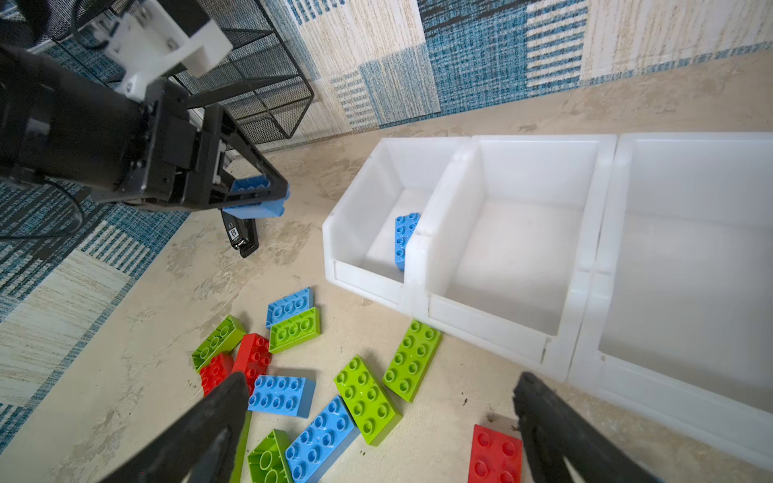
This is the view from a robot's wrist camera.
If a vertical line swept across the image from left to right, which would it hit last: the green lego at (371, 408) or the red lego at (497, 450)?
The red lego.

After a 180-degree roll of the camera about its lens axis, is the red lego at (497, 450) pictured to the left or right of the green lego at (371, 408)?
Left.

